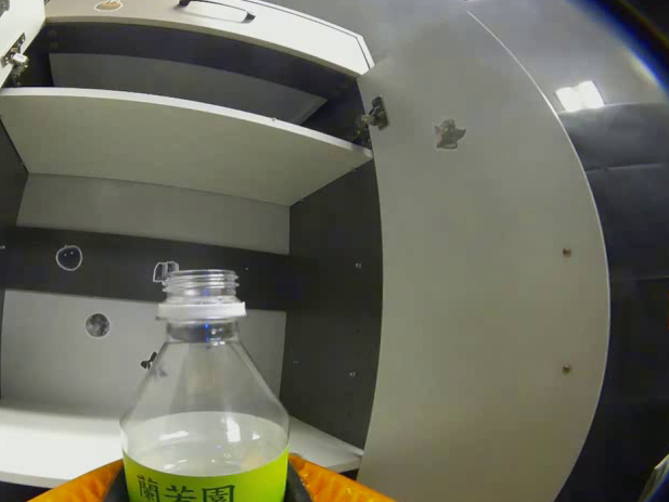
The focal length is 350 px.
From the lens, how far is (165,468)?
0.074 m

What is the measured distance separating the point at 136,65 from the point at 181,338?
275 millimetres

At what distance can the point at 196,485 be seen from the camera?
74mm

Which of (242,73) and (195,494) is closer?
(195,494)

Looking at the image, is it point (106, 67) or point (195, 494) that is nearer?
point (195, 494)

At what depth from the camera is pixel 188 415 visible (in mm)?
86

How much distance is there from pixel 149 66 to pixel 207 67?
5.1 centimetres

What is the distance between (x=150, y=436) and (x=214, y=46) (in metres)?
0.297

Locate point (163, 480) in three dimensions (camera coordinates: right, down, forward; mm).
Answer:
(-45, 79, 73)

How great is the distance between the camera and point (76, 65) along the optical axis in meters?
0.200

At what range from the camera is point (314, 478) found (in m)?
0.106

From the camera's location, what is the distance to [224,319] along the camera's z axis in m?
0.104

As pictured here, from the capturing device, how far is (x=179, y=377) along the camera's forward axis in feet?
0.307

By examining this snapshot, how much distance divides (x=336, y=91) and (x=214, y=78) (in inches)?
4.44

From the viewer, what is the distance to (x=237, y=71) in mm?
262

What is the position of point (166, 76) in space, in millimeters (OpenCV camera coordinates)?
(-129, -186, 251)

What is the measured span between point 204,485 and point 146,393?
4.1cm

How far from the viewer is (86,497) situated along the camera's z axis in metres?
0.064

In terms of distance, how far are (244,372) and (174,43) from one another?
0.275 meters

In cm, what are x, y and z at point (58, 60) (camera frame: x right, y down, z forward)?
(-20.2, -20.2, 18.3)
